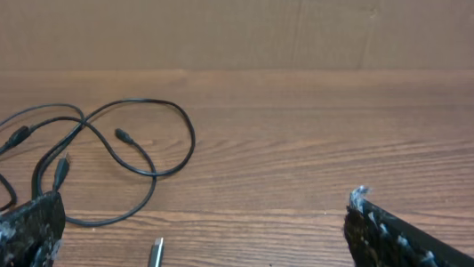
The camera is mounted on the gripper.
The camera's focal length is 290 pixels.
Q: In 3D, how far are the fingertips from the small black plug at (122, 134), in cm? A rough figure will do.
A: 33 centimeters
